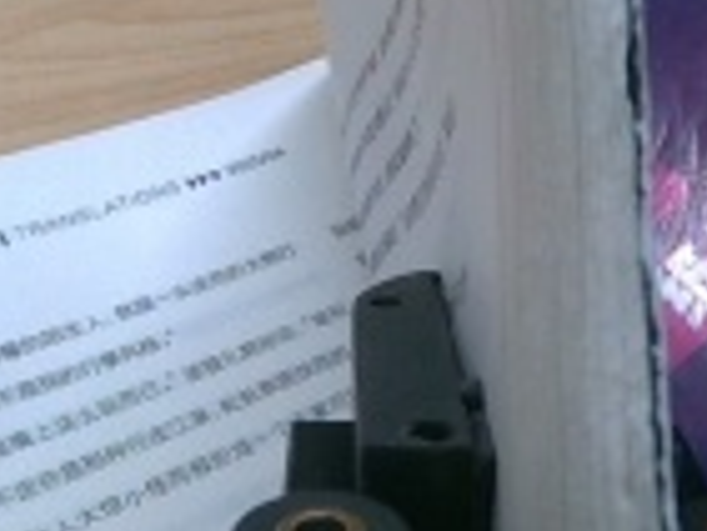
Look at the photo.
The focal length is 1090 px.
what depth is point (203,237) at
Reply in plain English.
The camera is separated from point (203,237) by 0.173m.
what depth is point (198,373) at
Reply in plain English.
The camera is separated from point (198,373) by 0.154m.
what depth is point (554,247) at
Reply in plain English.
The camera is separated from point (554,247) by 0.069m.
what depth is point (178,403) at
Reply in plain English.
The camera is separated from point (178,403) by 0.150m.
